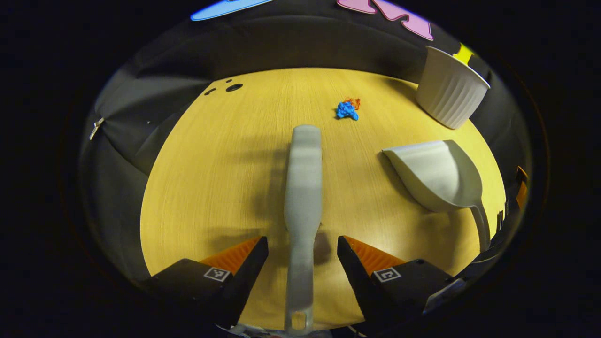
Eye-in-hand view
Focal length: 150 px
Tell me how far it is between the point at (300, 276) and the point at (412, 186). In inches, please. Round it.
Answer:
8 in
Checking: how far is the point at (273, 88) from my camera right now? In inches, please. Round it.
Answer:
13 in
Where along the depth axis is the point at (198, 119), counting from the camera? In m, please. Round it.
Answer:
0.28 m
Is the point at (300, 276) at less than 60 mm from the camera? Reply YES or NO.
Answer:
NO
